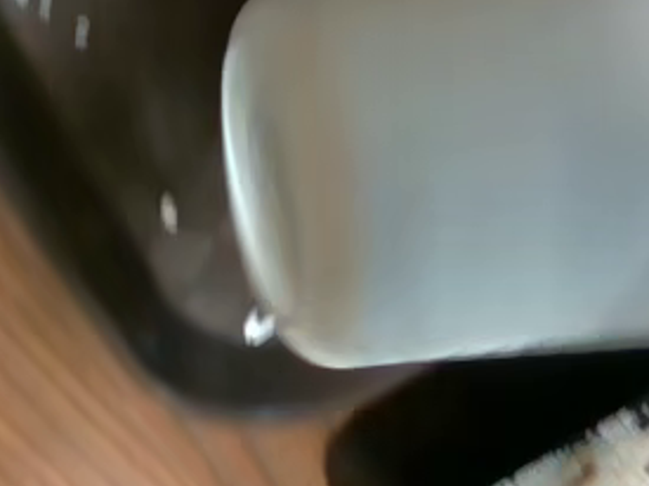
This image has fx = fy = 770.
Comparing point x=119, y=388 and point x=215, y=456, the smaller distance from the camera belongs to point x=119, y=388.
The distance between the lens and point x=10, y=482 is 6 in.
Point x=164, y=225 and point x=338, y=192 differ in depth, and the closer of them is point x=338, y=192.
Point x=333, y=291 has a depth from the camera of 4 in.
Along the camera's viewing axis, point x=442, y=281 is 4 in out.
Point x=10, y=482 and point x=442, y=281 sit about 4 in from each other.
